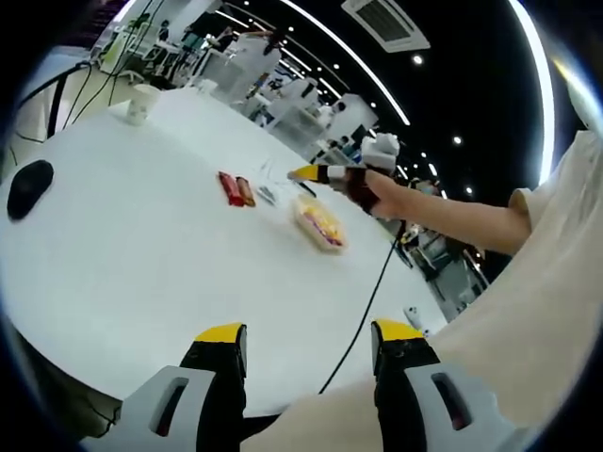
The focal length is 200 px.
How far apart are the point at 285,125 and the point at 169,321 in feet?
5.942

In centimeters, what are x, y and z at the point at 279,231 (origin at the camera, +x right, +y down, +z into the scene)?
(-5.8, 0.3, 43.8)

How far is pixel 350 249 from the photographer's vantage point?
26.87 inches

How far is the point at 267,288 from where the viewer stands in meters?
0.300

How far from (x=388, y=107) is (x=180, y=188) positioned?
5629 millimetres

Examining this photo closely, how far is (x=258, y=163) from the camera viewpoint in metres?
0.617

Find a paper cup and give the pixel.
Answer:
(139,104)

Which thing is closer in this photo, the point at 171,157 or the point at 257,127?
the point at 171,157

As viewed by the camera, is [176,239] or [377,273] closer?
[176,239]

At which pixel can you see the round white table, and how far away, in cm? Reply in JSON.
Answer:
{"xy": [141, 254], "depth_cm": 17.7}

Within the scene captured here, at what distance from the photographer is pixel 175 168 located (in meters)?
0.314

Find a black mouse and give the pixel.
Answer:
(28, 186)

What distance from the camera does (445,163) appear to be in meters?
3.931

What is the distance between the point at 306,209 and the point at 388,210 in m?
0.307

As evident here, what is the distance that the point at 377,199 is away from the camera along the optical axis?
0.351m

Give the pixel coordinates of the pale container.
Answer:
(317, 221)

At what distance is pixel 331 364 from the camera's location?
0.271 m

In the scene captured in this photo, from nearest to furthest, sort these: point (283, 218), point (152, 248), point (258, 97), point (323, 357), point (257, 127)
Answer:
point (152, 248), point (323, 357), point (283, 218), point (257, 127), point (258, 97)

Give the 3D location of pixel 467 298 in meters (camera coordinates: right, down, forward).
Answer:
(4.569, 1.948, 4.007)

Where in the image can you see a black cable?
(363, 320)

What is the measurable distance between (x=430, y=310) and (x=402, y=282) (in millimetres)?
415

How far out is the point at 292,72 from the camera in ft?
14.923
